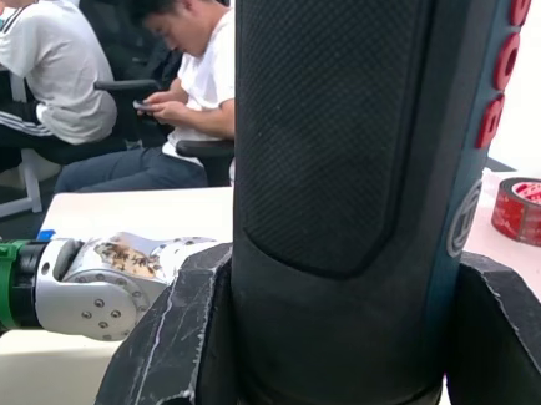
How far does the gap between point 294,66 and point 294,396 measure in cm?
4.8

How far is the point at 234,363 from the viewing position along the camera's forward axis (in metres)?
0.08

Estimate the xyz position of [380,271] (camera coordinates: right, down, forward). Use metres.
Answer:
(0.014, 0.009, 0.062)

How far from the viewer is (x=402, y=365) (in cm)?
7.0

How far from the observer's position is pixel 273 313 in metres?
0.07

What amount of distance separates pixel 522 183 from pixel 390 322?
2.026 feet

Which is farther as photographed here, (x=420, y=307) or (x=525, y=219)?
(x=525, y=219)

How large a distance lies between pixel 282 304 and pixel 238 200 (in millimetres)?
16

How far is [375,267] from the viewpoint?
0.204 ft

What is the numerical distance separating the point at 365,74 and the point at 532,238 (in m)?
0.58

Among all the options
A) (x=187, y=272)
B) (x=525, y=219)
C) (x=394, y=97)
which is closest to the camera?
(x=394, y=97)

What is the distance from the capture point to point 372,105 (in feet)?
0.18

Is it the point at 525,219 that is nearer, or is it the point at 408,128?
the point at 408,128

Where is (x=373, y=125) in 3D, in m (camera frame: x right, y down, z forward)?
(0.012, -0.009, 0.056)

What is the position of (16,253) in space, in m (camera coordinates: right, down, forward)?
(-0.144, 0.029, 0.290)

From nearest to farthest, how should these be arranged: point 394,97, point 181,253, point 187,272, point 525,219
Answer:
1. point 394,97
2. point 187,272
3. point 181,253
4. point 525,219

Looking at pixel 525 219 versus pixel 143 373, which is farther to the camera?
pixel 525 219

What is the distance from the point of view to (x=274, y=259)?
6.7 cm

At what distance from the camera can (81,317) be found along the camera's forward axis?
28.6 centimetres

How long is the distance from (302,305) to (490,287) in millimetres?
27

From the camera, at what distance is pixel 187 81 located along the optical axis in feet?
4.38

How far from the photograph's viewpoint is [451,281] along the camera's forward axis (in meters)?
0.07
